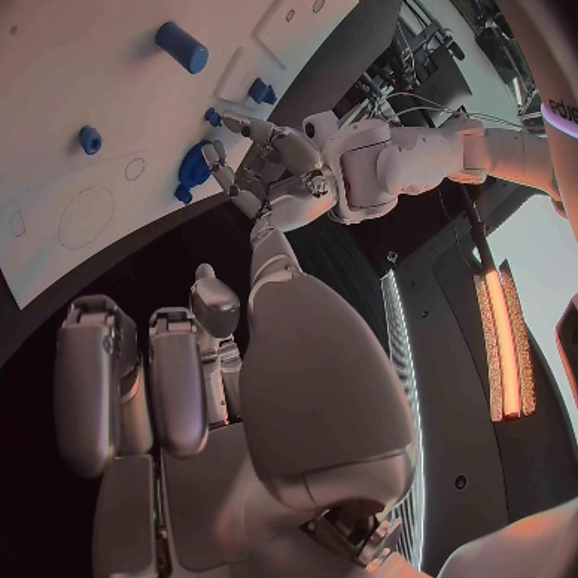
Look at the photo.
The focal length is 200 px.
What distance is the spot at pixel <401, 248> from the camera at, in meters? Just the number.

2.627

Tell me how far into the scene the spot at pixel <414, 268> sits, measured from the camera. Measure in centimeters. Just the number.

243.2

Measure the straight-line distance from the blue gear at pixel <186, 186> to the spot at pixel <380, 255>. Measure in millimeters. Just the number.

2817

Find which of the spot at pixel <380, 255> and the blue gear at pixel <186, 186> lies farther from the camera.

spot at pixel <380, 255>

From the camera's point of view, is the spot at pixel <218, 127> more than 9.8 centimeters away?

yes

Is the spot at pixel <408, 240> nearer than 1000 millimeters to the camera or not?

no

